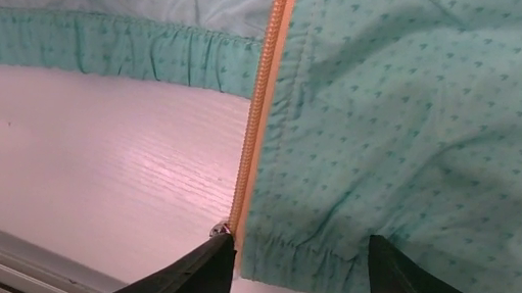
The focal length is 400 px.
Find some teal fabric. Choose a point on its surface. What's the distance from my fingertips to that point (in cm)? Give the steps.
Where the fingertips would meet: at (299, 243), depth ~ 14.9 cm
Teal fabric: at (98, 44), depth ~ 15.2 cm
Forward = object depth - fingertip depth = 15.2 - 14.9 = 0.3 cm
Right of the fingertips ~ -7.7 cm
Down from the fingertips ~ -7.6 cm
Straight-line distance = sqrt(forward**2 + right**2 + down**2) = sqrt(0.3**2 + (-7.7)**2 + (-7.6)**2) = 10.8 cm
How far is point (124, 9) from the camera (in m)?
0.149
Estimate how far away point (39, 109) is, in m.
0.167
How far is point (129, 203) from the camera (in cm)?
17.2
